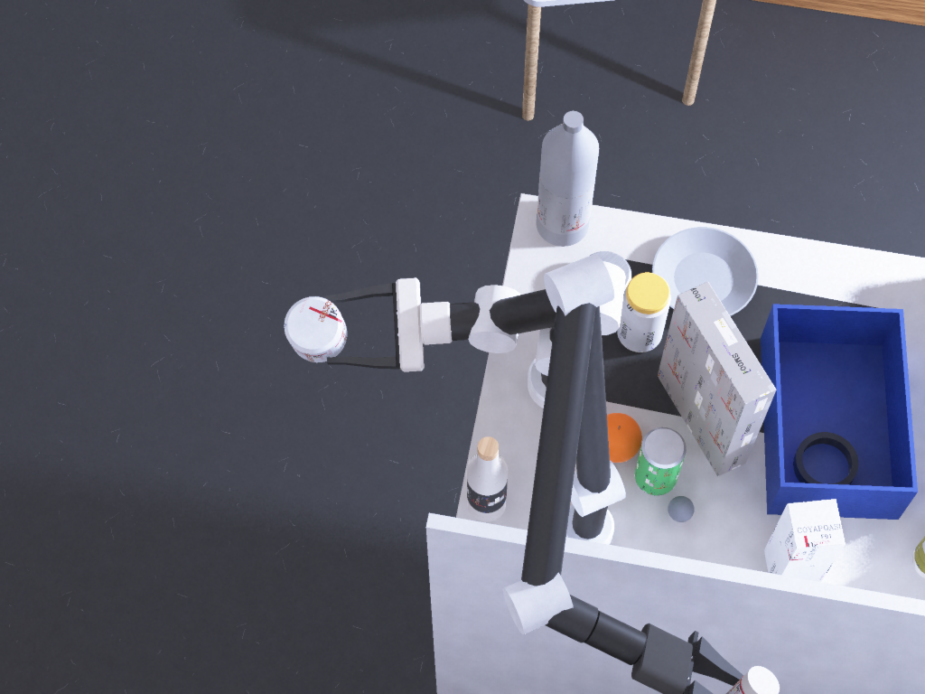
Q1. What depth does the camera see the jar near (315,329) at (m)? Round it. Format: JSON
A1. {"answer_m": 2.5}

Q2. I want to know how far the jar near (315,329) is from the can near (659,461). (in m) Round it. Format: JSON
A2. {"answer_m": 0.6}

Q3. What's the length of the vector from the surface at (684,507) to the plate near (710,263) (m)? Round it. Format: JSON
A3. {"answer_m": 0.4}

Q4. Out of the can near (659,461) and the surface at (94,555), which one is the farther away? Format: JSON
A4. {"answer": "surface at (94,555)"}

Q5. Find the distance between the plate near (710,263) and the camera. (in m) Round it. Format: JSON
A5. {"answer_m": 2.7}

Q6. Straight-line distance, the surface at (720,295) to the surface at (149,48) (m)? Round it. Format: JSON
A6. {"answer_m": 1.8}

Q7. Calculate the distance from the surface at (649,606) to the surface at (175,561). (in m) Round it. Format: JSON
A7. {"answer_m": 1.4}

Q8. how far away is the surface at (686,178) from the camera in this shot
(in m) Round it. Format: JSON
A8. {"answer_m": 3.8}

